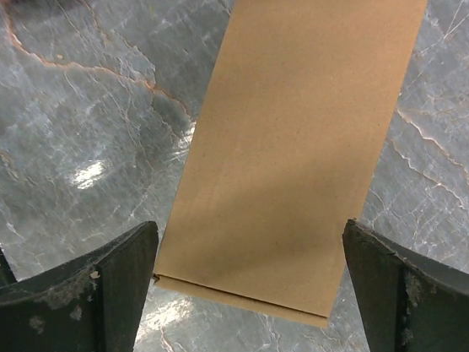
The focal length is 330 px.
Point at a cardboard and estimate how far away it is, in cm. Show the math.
Position in the image: (310, 67)
Endpoints: (202, 109), (375, 163)
Span in pixels = sqrt((375 - 202)**2 + (163 - 109)**2) = 181 px
Actual span ~ 8.9 cm
Depth = focal length * actual span / span in pixels = 330 * 8.9 / 181 = 16.2 cm
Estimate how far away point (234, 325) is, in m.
0.213
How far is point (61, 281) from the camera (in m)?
0.085
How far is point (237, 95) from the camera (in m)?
0.155
